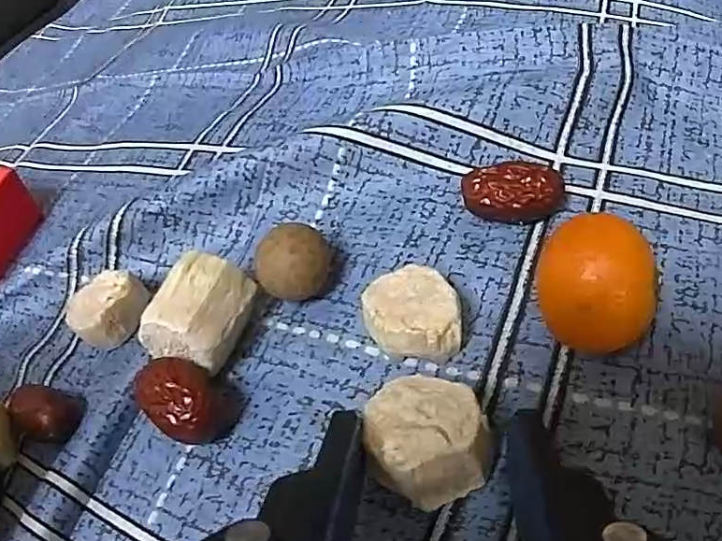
Query: A gripper sweeps horizontally across the image from the left edge to the right edge. Which does it pass first, the red date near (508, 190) or the brown fruit near (180, 396)?
Result: The brown fruit.
Query: Were this image turned on its side counterclockwise, would the red date be shown above or below the brown fruit near (180, 396)?
Result: Above.
